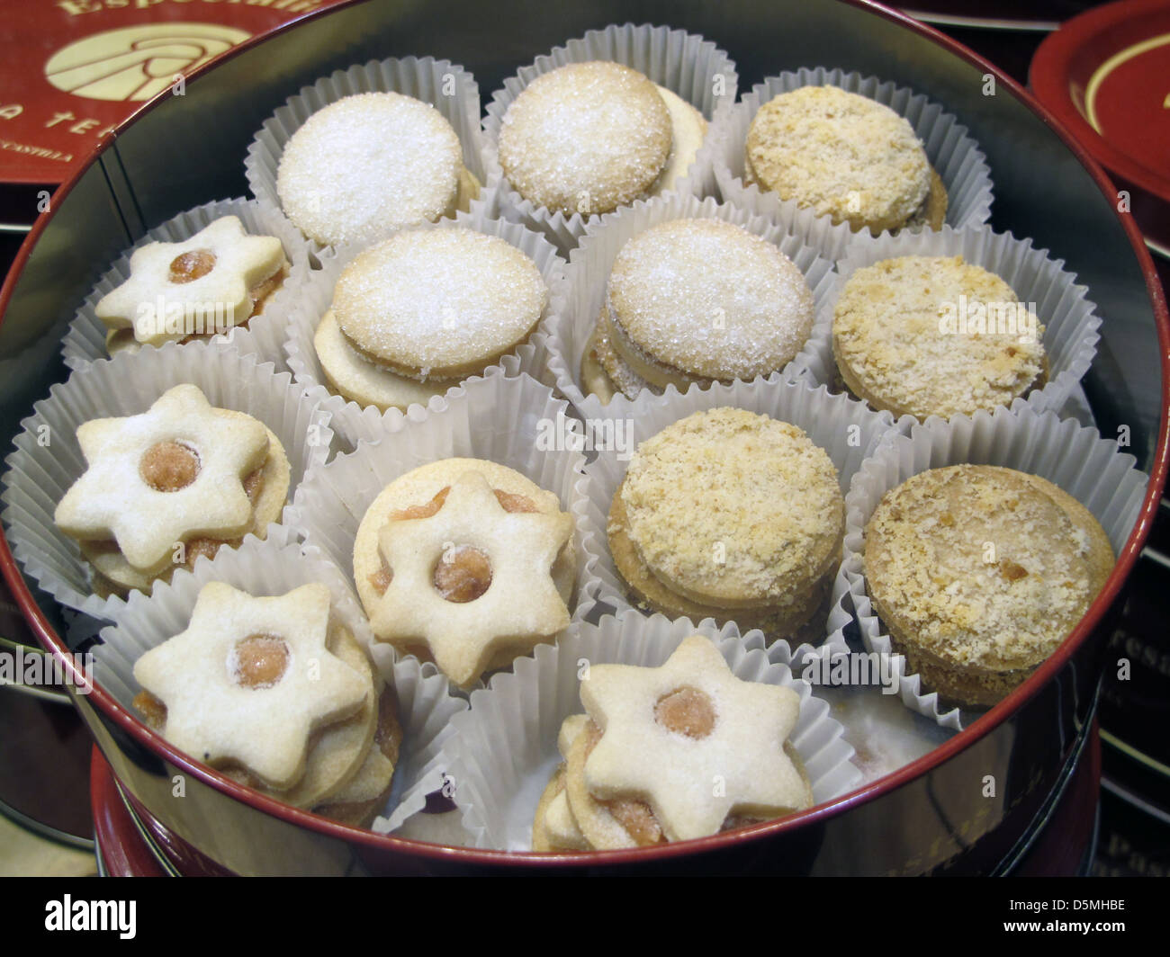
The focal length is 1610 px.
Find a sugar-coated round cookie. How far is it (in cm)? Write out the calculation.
Position in the image: (437, 302)
Edge pixels: (332, 309), (548, 292)
Apparent size = sqrt((548 - 332)**2 + (309 - 292)**2) = 217 px
Actual size ~ 4.8 cm
Depth = focal length * actual size / apparent size = 1610 * 4.8 / 217 = 35.6 cm
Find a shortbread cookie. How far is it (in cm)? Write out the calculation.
Position in the image: (681, 753)
Edge pixels: (564, 773), (788, 734)
Apparent size = sqrt((788 - 564)**2 + (773 - 734)**2) = 227 px
Actual size ~ 4.1 cm
Depth = focal length * actual size / apparent size = 1610 * 4.1 / 227 = 29.1 cm
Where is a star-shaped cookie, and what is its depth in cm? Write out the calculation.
Position in the image: (240, 705)
Edge pixels: (144, 687), (366, 675)
Apparent size = sqrt((366 - 144)**2 + (687 - 675)**2) = 222 px
Actual size ~ 4.1 cm
Depth = focal length * actual size / apparent size = 1610 * 4.1 / 222 = 29.7 cm
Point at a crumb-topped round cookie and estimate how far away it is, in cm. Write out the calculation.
Position in the image: (981, 574)
Edge pixels: (882, 621), (1095, 520)
Apparent size = sqrt((1095 - 882)**2 + (621 - 520)**2) = 236 px
Actual size ~ 4.7 cm
Depth = focal length * actual size / apparent size = 1610 * 4.7 / 236 = 32.1 cm
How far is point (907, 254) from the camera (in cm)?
38.4
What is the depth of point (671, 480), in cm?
33.1
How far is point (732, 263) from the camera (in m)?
0.366
